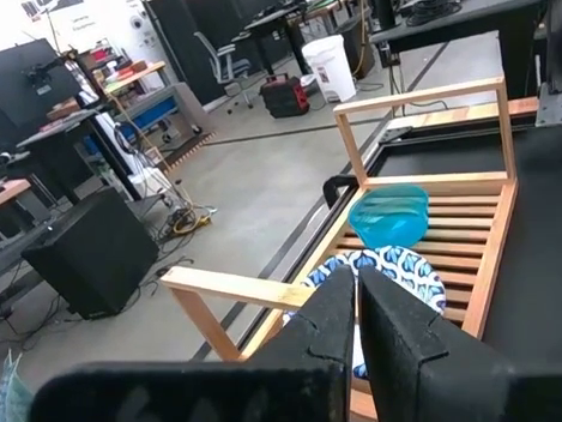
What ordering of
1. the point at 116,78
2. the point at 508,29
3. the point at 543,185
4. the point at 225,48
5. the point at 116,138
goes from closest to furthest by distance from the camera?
the point at 543,185 < the point at 508,29 < the point at 116,138 < the point at 116,78 < the point at 225,48

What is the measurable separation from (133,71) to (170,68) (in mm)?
578

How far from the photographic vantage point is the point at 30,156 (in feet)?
9.981

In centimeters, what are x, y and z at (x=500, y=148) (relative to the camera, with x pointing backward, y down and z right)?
(-62.8, -10.8, 37.5)

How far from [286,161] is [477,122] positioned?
2.742m

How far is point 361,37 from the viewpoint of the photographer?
452.0 centimetres

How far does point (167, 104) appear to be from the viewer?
16.878 feet

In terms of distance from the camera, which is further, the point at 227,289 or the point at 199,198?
the point at 199,198

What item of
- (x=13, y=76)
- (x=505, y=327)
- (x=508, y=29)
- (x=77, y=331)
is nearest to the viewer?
(x=505, y=327)

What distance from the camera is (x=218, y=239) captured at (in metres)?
2.739

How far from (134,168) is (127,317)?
176.8 centimetres

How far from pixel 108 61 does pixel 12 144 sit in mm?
1856

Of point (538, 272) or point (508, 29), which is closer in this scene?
point (538, 272)

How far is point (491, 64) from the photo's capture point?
3.101 m

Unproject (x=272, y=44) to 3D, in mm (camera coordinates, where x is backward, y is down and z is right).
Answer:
(-5133, -2181, -101)

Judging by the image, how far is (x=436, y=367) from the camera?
0.175 ft

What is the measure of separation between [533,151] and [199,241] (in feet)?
8.086

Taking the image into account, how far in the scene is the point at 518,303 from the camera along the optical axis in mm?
386

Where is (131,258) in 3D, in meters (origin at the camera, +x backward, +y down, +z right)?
(-2.623, 0.309, -0.966)

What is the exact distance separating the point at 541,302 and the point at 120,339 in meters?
2.235

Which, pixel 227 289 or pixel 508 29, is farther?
pixel 508 29

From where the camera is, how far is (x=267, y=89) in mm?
4466

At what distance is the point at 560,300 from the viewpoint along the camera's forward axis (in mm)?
369
